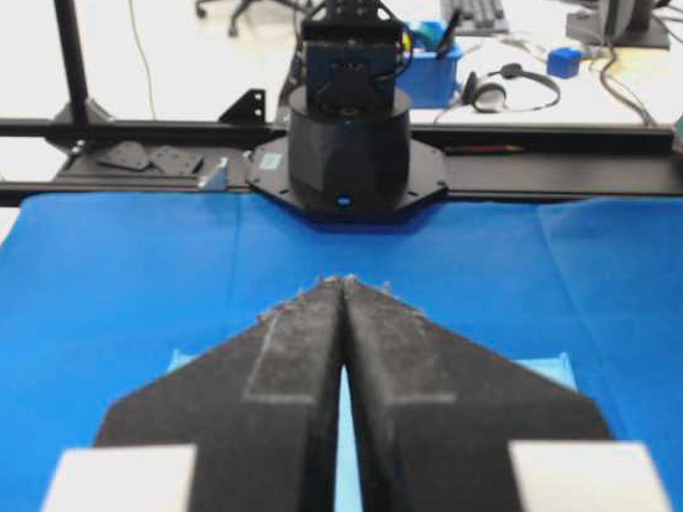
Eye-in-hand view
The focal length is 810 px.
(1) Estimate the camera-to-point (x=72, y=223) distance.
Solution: 29.7 inches
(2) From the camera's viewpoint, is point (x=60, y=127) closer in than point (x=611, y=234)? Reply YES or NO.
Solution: NO
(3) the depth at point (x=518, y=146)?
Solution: 35.8 inches
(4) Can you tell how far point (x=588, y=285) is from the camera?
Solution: 27.0 inches
